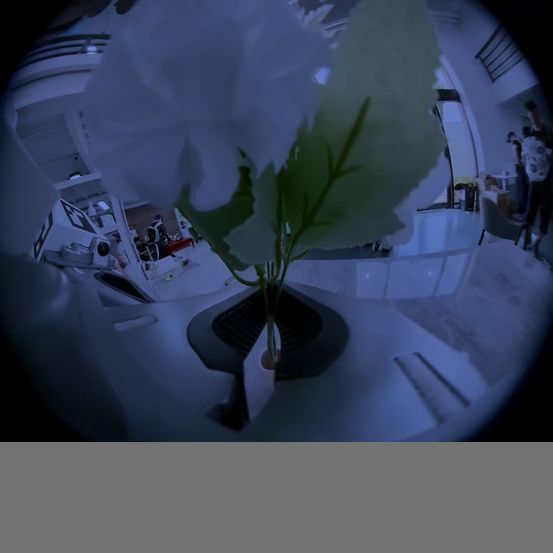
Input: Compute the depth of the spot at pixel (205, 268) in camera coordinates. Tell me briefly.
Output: I'd estimate 2.90 metres.
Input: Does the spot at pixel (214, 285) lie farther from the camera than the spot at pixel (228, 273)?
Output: No
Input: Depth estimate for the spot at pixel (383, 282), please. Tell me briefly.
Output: It's roughly 0.28 metres from the lens.
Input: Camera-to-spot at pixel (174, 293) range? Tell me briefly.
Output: 1.90 metres or so.
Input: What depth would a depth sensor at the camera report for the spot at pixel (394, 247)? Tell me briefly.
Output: Looks like 1.48 metres.
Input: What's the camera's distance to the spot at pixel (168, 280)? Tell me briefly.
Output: Somewhere near 2.39 metres.
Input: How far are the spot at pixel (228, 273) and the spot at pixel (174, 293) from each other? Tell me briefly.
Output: Best guess: 1.15 metres.
